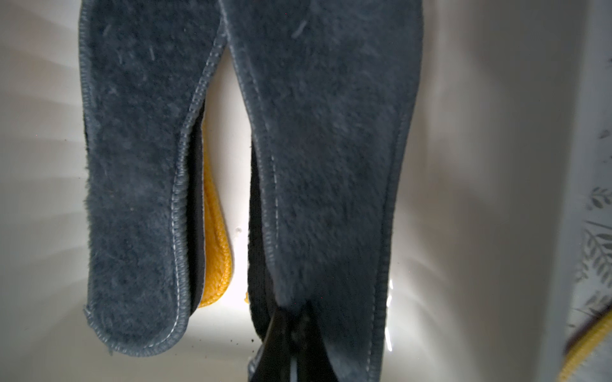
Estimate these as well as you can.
Which has the larger depth value, pixel [142, 138] or pixel [313, 158]?

pixel [142, 138]

Which has the larger depth value, pixel [387, 227] or pixel [73, 340]?

pixel [73, 340]

How far apart are pixel [127, 187] and pixel [313, 158] in real space, point to point? Roughly is fine. Spell it out.

ninety-nine millimetres

